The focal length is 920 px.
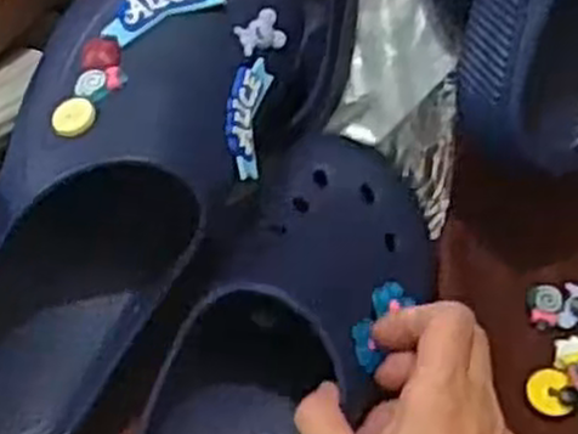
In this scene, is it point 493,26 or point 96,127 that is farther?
point 493,26

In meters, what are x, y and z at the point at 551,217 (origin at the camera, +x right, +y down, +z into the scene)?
(0.147, 0.001, 0.571)

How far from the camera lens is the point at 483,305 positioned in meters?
0.540

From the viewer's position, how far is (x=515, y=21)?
477mm

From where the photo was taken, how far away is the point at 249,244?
0.471 metres

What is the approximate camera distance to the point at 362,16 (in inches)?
22.21

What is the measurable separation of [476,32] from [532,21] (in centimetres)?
3.2

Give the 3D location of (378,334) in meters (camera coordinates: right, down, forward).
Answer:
(0.040, 0.055, 0.436)

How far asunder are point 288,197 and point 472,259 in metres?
0.123

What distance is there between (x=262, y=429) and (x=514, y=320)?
0.161 metres

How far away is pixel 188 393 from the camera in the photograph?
464mm

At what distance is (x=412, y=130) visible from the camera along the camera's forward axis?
56.3 cm

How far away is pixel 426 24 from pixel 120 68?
20.9 cm

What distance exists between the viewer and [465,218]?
1.838ft

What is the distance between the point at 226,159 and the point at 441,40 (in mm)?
186

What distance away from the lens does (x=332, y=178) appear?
1.649 feet

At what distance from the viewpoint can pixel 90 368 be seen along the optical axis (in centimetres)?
45.3

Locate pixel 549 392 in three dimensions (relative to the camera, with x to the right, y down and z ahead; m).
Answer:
(0.132, 0.092, 0.506)

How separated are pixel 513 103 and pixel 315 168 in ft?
0.327
